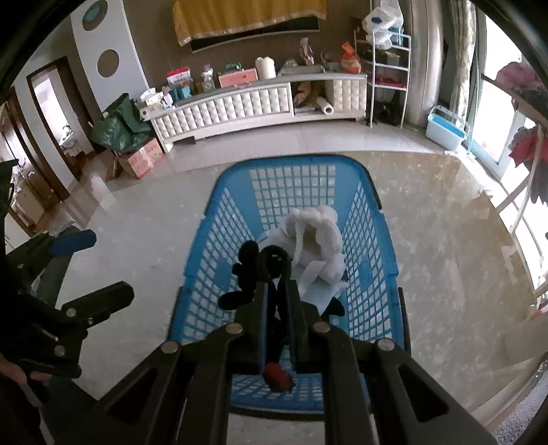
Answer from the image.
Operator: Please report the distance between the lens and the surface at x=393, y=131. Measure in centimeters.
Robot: ~129.6 centimeters
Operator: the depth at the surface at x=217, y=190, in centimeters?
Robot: ~23.0 centimeters
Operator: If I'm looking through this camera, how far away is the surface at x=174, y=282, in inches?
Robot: ~12.2 inches
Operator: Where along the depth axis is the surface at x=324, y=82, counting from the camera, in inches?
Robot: ~52.2 inches
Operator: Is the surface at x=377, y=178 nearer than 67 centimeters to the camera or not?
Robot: Yes
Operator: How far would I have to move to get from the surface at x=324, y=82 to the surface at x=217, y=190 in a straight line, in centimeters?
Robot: ~165.3 centimeters
